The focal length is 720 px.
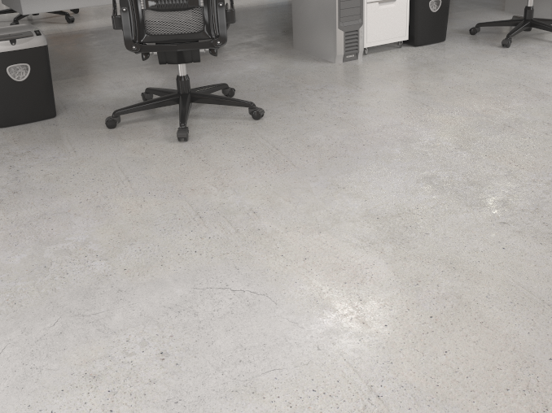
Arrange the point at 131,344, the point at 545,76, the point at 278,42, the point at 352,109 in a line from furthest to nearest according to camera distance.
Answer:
the point at 278,42, the point at 545,76, the point at 352,109, the point at 131,344

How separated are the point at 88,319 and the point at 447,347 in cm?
103

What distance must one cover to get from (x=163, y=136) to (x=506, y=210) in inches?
67.4

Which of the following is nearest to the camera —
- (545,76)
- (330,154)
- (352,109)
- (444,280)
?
(444,280)

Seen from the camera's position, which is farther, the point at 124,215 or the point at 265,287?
the point at 124,215

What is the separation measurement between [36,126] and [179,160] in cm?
97

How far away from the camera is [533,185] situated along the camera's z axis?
9.30ft

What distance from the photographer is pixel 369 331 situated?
6.59 ft

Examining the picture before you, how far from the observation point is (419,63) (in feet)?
15.1

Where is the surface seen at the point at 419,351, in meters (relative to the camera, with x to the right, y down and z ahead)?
(0.38, 0.39, 1.91)

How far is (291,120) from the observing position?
3.68 meters

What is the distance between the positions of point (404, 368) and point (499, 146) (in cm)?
169

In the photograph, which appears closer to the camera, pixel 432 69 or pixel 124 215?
pixel 124 215

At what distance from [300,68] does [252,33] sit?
1.15 meters

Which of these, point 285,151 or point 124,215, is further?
point 285,151

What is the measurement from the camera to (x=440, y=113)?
3.69m

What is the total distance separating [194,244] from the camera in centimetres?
253

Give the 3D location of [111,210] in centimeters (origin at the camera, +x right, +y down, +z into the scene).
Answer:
(-63, 1, 281)

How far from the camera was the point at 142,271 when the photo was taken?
7.80 ft

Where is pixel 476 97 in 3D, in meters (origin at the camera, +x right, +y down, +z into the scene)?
(1.10, -0.60, 3.91)

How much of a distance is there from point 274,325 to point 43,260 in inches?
35.3

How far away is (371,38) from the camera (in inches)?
189

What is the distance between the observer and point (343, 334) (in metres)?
2.00
